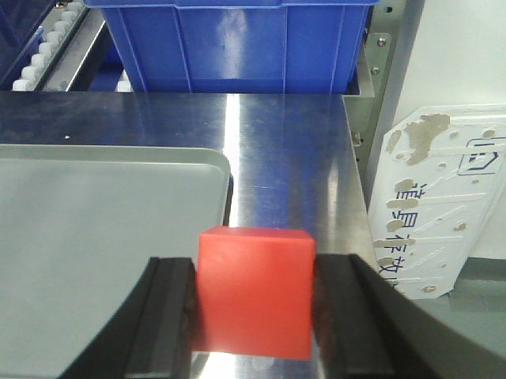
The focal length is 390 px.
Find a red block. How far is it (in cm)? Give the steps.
Position in the image: (254, 272)
Edges: (197, 290), (311, 295)
Apparent span = sqrt((311 - 197)**2 + (295 - 290)**2) = 114 px
Real span ~ 3.1 cm
Depth = focal length * real span / apparent span = 390 * 3.1 / 114 = 10.6 cm
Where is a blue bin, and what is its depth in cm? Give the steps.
Position in the image: (243, 46)
Edges: (116, 46), (359, 46)
Apparent span = 359 - 116 = 243 px
Real span ~ 32.0 cm
Depth = focal length * real span / apparent span = 390 * 32.0 / 243 = 51.4 cm
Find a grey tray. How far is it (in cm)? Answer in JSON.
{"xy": [88, 211], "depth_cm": 39.0}
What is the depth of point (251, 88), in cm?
57.1
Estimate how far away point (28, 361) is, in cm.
28.5
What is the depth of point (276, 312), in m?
0.106
